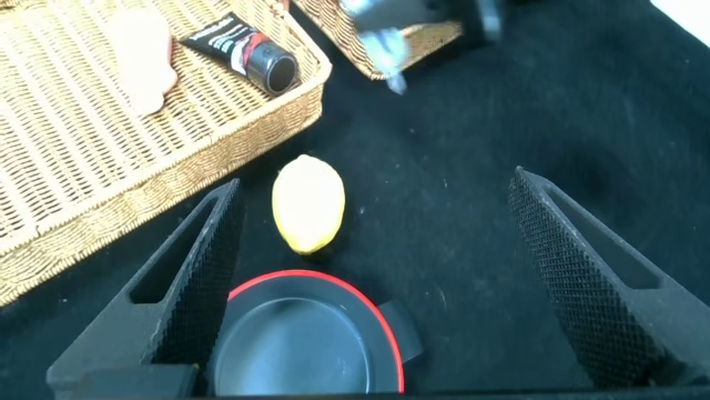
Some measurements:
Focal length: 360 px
The black tube seen at <246, 50> and the pot seen at <300, 345> sit about 11.1 inches from each other.
From the image, the width of the lemon seen at <308, 205> is estimated at 2.6 inches.
Between the black tube seen at <246, 50> and the lemon seen at <308, 205>, the one that comes first in depth is the lemon.
